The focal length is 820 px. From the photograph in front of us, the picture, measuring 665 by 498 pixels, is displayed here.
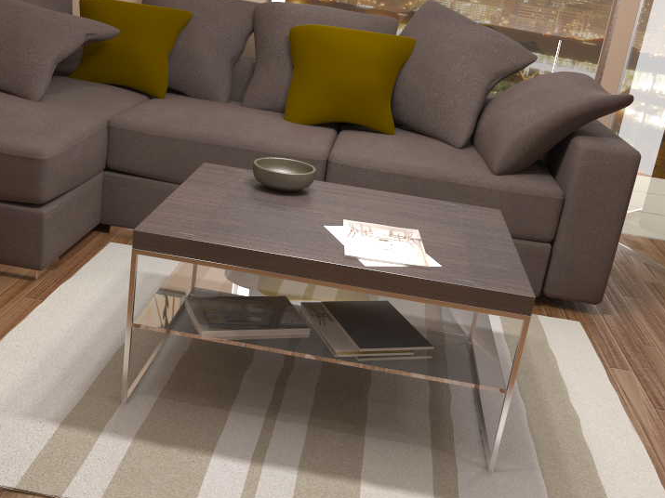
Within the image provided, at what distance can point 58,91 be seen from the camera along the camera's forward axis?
3.82 metres

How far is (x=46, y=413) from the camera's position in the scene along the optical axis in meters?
2.33

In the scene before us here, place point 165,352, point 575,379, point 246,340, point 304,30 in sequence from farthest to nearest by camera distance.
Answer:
point 304,30 > point 575,379 > point 165,352 > point 246,340

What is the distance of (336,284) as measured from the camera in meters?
2.27

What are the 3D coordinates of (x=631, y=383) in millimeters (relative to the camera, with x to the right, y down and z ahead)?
(1112, 499, 3139)

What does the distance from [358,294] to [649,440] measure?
1.05 meters

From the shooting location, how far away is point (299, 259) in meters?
2.25

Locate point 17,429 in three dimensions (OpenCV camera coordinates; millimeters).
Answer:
(-866, 497, 2234)

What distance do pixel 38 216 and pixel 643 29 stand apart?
134 inches

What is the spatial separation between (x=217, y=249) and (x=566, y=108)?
6.26 feet

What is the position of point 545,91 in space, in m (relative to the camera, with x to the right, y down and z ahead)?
(0.94, -0.70, 3.68)

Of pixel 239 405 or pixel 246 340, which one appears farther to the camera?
pixel 239 405

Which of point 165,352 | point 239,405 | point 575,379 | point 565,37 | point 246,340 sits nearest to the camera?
point 246,340

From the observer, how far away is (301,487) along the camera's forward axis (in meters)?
2.20

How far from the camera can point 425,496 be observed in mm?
2249

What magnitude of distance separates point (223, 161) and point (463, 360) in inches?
63.1

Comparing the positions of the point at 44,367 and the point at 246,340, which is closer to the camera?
the point at 246,340

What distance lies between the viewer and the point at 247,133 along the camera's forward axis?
3.66 meters

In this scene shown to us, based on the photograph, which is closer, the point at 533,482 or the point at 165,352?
the point at 533,482

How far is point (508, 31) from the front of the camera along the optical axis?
4779mm

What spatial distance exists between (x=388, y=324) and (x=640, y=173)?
265 cm

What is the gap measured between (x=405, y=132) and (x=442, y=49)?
440mm

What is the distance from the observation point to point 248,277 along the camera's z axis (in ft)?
9.30
